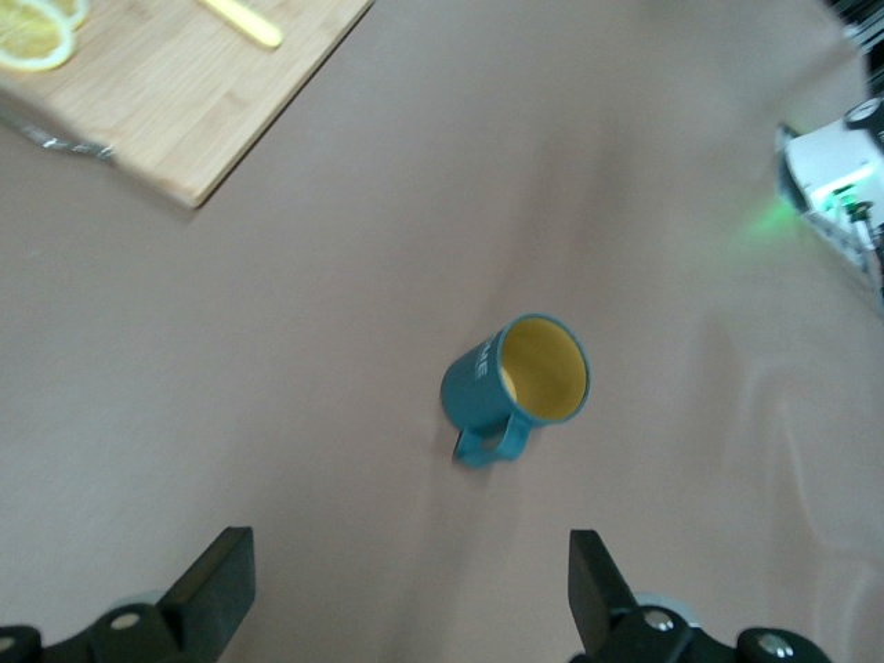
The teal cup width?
7.5 centimeters
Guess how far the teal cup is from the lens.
44.9 centimeters
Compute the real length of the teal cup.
11.4 centimeters
